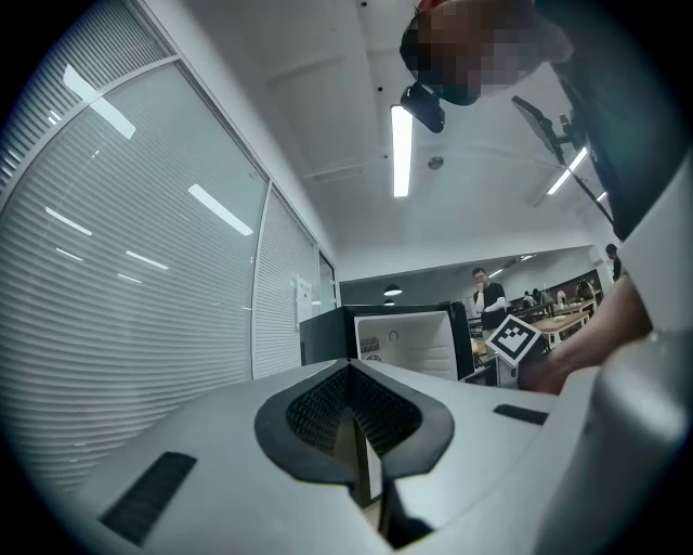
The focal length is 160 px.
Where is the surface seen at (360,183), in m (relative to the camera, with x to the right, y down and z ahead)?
(0.231, -1.693, 2.605)

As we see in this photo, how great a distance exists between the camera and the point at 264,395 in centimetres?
6.3

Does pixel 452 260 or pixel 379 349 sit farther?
pixel 452 260

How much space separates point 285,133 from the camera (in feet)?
5.03

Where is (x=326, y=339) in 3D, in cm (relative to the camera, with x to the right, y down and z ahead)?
(-4.6, 13.3, 35.9)

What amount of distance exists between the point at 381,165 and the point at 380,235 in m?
1.32

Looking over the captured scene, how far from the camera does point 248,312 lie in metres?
0.83

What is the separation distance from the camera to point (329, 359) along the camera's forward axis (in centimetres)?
34.2

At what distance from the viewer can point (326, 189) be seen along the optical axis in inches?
103.50

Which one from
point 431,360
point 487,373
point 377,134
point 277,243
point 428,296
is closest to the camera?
point 487,373

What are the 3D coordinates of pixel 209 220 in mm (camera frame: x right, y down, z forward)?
(-664, -294, 634)

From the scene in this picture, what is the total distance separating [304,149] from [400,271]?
8.448 feet

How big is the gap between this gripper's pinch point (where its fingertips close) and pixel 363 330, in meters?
0.47

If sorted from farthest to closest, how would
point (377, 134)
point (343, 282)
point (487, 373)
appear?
point (343, 282), point (377, 134), point (487, 373)

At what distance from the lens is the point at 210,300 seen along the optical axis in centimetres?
60.8

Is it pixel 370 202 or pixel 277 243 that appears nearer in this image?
pixel 277 243

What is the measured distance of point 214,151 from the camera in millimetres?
626

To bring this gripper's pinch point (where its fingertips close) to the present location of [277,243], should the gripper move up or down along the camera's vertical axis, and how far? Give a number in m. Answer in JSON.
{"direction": "up", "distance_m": 0.359}

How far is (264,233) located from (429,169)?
9.492 feet

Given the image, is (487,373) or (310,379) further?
(487,373)

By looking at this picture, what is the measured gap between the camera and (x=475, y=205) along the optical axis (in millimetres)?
2939

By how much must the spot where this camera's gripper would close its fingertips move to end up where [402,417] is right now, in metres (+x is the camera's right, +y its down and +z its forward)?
(0.018, 0.010, -0.049)

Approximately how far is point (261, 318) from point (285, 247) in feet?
2.26

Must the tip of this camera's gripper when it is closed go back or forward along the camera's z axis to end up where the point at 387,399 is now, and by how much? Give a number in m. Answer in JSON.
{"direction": "back", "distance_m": 0.039}

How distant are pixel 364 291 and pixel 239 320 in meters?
3.41

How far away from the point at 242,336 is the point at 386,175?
2956 mm

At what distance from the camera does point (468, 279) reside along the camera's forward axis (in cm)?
354.3
